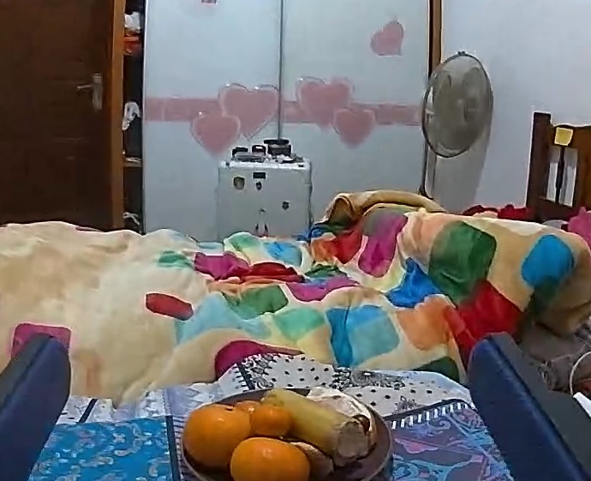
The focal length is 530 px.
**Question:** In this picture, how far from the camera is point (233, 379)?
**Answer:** The depth of point (233, 379) is 67.9 cm.

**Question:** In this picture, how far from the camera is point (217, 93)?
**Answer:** The depth of point (217, 93) is 225.0 cm.

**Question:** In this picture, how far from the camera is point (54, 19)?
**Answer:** The depth of point (54, 19) is 244.2 cm.

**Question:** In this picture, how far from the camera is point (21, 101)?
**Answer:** The depth of point (21, 101) is 251.3 cm.

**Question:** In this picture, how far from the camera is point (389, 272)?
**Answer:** The depth of point (389, 272) is 112.8 cm.

